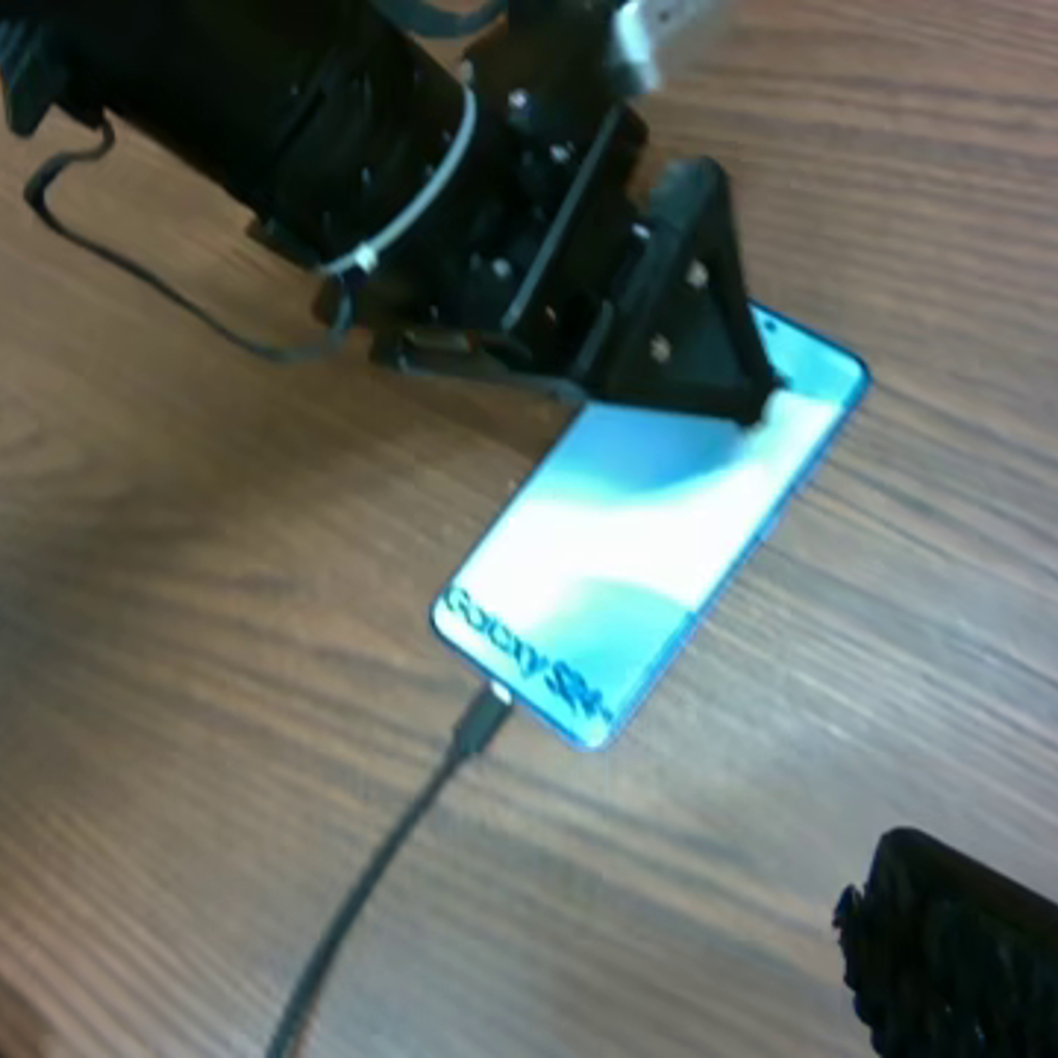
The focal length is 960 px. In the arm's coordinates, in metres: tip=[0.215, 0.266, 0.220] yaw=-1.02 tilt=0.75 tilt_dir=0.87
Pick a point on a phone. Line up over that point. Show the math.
Phone: at (595, 574)
Spot straight below the gripper: (605, 818)
Offset right in the picture ≈ 0.000 m
Offset up in the picture ≈ 0.079 m
Picture right, in the arm's axes = (cos(yaw), sin(yaw)) = (cos(-1.02), sin(-1.02)) = (0.523, -0.852)
Picture up, in the arm's axes = (-sin(yaw), cos(yaw)) = (0.852, 0.523)
Move = offset right * picture right + offset up * picture up = 0.000 * (0.523, -0.852) + 0.079 * (0.852, 0.523) = (0.067, 0.041) m
Target = tip + move = (0.215, 0.266) + (0.067, 0.041) = (0.282, 0.307) m
Distance to move = sqrt(0.067^2 + 0.041^2) = 0.079 m
Lined up already (within 0.02 m)? 0.079 >= 0.02, so no
